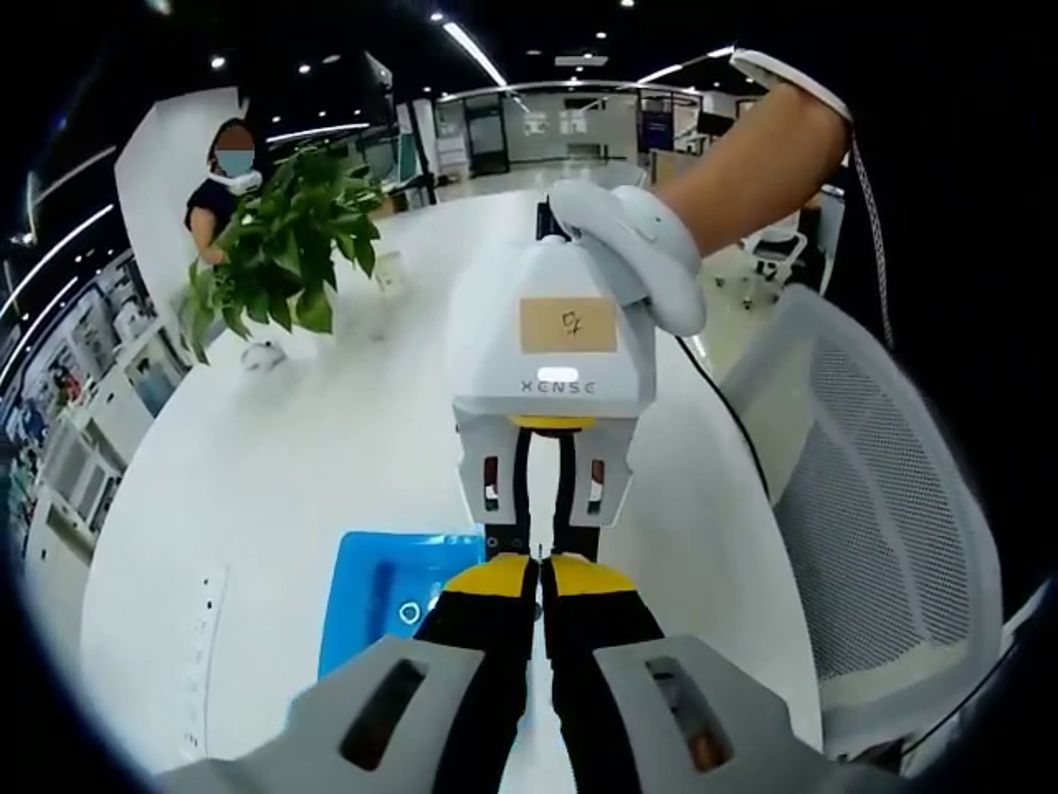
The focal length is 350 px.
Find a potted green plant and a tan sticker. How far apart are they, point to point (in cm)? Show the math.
Potted green plant: at (309, 210), depth ≈ 37.6 cm
Tan sticker: at (556, 323), depth ≈ 9.2 cm
Difference in the image plane ≈ 42.3 cm
Depth difference = 37.6 − 9.2 = 28.4 cm
Straight-line distance = √(difference in the image plane² + depth difference²) = √(42.3² + 28.4²) = 50.9 cm
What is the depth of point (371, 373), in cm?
47.2
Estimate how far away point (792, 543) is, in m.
0.268
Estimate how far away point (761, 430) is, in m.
0.337
